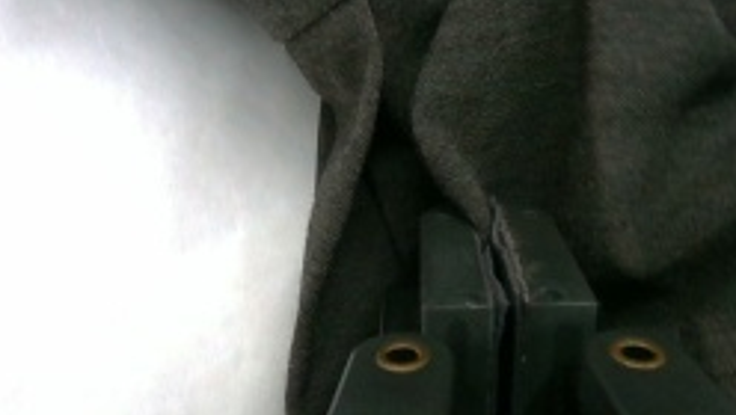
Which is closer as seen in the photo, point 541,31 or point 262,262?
point 541,31

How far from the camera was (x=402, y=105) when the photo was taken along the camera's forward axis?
0.10m

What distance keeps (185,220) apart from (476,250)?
69 millimetres

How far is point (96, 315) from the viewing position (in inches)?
5.05

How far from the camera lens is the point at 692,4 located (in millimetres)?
101

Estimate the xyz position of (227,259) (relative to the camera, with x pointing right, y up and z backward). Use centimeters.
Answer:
(-2.9, -1.1, -13.7)

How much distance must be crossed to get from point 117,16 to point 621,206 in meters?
0.11

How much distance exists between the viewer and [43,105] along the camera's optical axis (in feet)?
0.44

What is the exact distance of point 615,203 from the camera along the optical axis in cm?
10.4

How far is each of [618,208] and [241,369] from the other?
8.0 cm

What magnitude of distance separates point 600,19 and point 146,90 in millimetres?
93

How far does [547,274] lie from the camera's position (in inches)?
3.19

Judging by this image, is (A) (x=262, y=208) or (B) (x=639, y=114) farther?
(A) (x=262, y=208)

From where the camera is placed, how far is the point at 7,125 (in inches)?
5.18

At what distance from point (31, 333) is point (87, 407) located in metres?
0.02

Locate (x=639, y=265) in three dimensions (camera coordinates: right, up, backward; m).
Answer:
(0.046, -0.010, -0.105)

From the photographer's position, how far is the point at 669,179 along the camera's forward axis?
0.11m

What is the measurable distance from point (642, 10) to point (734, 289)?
0.05 m

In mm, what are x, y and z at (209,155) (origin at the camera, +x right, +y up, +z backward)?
(-33, 11, -140)

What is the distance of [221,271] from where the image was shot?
136 mm
